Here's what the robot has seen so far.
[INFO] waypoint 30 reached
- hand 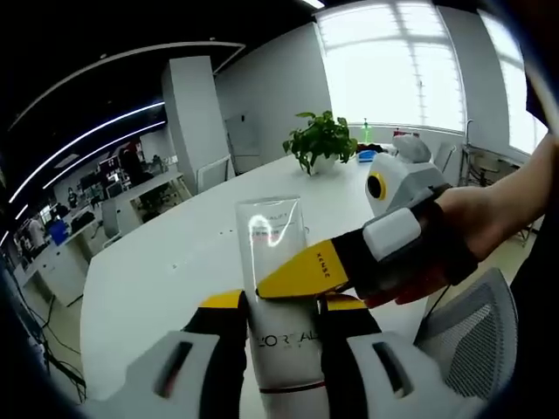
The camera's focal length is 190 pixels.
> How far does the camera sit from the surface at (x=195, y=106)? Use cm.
229.3 cm
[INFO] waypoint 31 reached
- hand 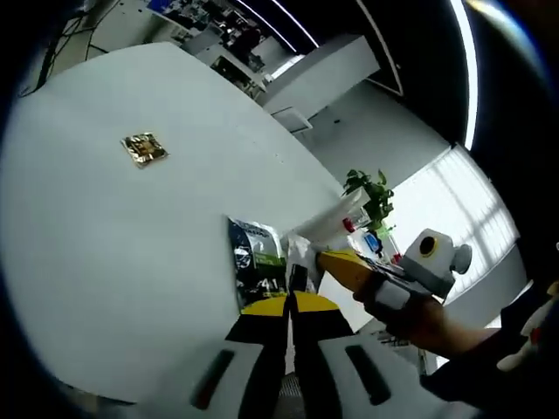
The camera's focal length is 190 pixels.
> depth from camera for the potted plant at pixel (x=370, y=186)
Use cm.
96.6 cm
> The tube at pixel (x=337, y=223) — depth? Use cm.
33.5 cm
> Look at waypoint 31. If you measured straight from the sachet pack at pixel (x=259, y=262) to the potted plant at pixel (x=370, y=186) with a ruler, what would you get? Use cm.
89.8 cm
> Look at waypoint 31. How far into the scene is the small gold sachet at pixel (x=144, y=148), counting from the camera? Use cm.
20.7 cm
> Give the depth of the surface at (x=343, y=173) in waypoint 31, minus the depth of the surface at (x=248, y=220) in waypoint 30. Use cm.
272.6 cm
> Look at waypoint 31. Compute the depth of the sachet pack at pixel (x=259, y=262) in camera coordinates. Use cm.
27.9 cm
